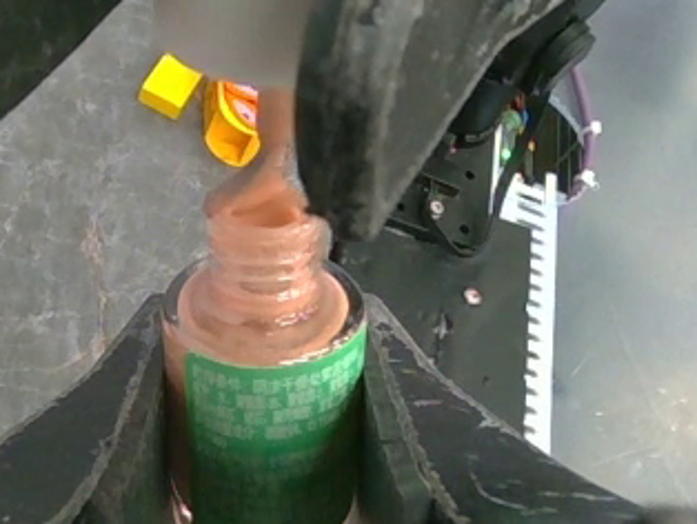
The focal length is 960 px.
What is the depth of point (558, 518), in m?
0.07
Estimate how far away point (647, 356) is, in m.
0.55
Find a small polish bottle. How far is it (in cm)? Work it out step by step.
Position in the image: (267, 338)
Endpoints: (165, 331), (365, 331)
Size in pixels = 365 - 165 = 200 px
True size ≈ 2.3 cm
Depth = focal length · true size / size in pixels = 960 · 2.3 / 200 = 11.0 cm
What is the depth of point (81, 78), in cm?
53.0
